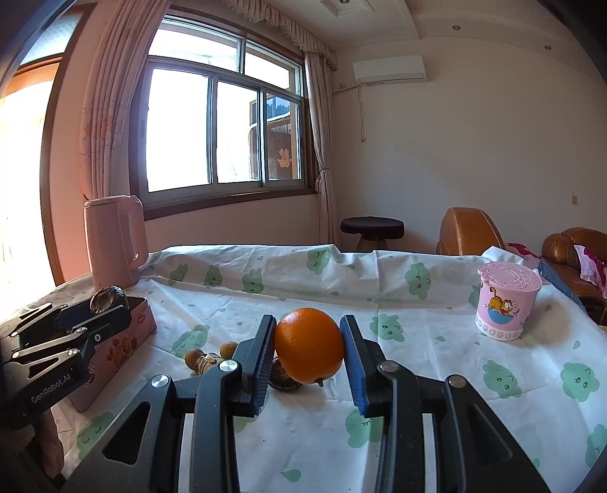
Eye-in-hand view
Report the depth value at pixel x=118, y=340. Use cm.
about 21 cm
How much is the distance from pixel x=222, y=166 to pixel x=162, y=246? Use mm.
about 746 mm
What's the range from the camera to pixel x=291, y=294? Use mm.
about 387 mm
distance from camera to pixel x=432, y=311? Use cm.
about 31 cm
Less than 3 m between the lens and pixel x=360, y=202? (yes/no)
yes
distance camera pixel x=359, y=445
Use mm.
about 134 mm
